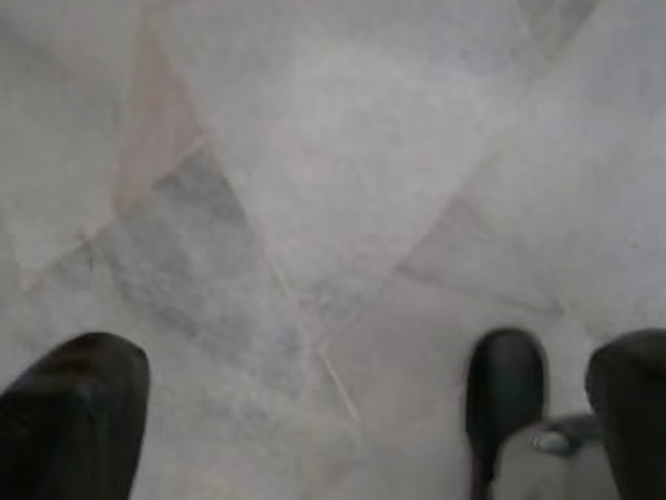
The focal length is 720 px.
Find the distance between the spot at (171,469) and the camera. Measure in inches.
About 25.0 inches from the camera.
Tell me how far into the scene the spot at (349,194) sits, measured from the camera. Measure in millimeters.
635 millimeters, roughly.
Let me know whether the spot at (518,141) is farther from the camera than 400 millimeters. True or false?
True
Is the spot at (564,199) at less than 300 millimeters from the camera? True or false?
False
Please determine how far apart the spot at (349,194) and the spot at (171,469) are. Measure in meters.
It comes to 0.298 meters.
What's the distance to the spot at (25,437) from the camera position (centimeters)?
Looks like 6.7 centimeters.
